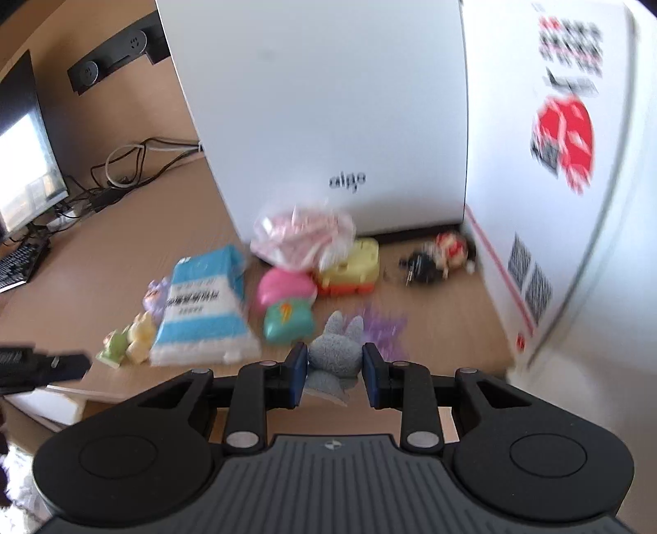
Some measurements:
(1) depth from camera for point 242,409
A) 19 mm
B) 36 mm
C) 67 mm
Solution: C)
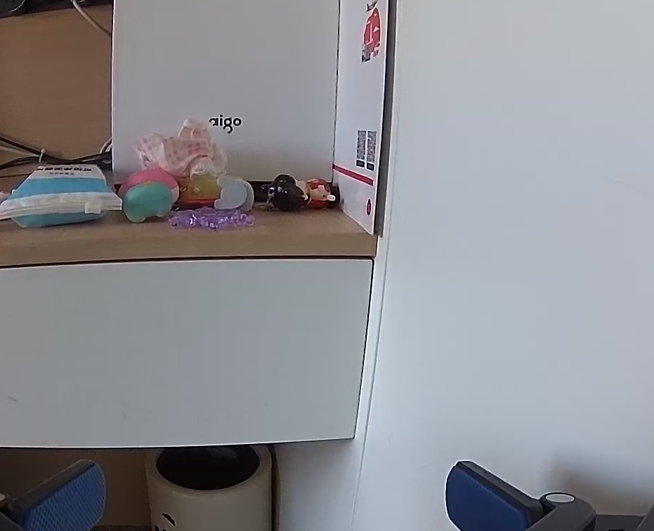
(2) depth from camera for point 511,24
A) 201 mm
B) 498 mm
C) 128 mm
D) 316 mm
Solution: A)
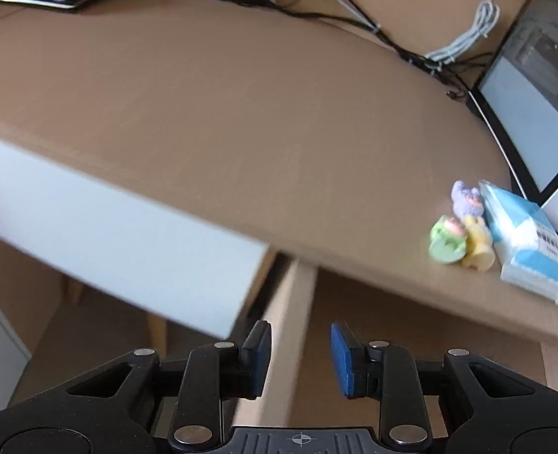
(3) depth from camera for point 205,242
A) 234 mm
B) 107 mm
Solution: A)
